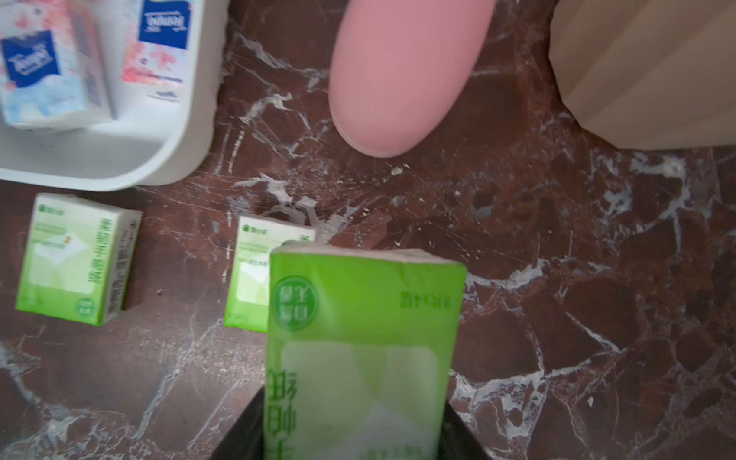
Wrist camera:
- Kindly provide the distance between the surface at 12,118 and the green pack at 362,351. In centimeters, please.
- Approximately 26.2 centimeters.
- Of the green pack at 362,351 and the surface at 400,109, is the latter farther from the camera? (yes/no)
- Yes.
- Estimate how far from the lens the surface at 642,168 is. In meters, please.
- Approximately 0.267 meters.
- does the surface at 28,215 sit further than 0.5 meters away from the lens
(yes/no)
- No.
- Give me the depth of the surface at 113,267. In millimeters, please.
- Approximately 186 millimeters.
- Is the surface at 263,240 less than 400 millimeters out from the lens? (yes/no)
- Yes.
